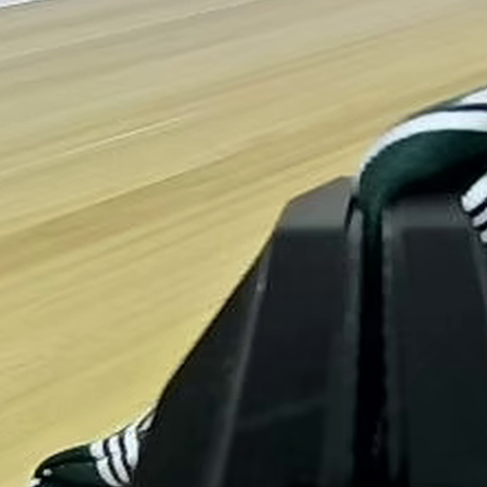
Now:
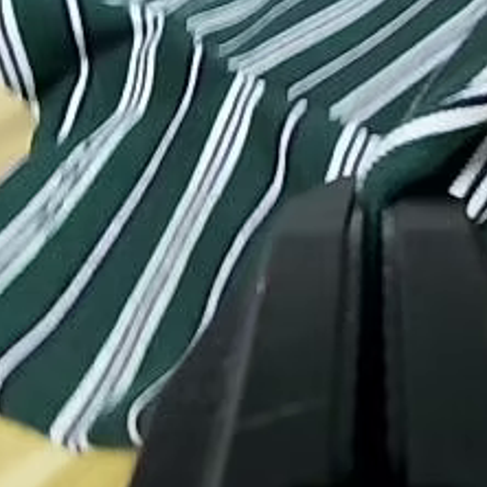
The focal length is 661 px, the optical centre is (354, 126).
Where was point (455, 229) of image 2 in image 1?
on the gripper
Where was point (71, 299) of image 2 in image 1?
out of view
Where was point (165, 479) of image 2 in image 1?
on the gripper
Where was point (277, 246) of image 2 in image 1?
on the gripper
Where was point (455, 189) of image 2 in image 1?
on the gripper
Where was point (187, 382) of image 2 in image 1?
on the gripper
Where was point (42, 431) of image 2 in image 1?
out of view
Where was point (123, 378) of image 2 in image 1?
out of view
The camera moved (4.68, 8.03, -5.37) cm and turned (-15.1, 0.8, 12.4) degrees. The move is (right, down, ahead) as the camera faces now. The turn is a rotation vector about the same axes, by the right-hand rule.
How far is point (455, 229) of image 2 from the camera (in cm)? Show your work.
Match in image 1: it moves with the camera, so can't triangulate
Estimated depth: about 7.8 cm
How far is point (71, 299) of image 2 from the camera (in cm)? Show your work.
Match in image 1: out of view, so can't triangulate
Estimated depth: about 13.0 cm
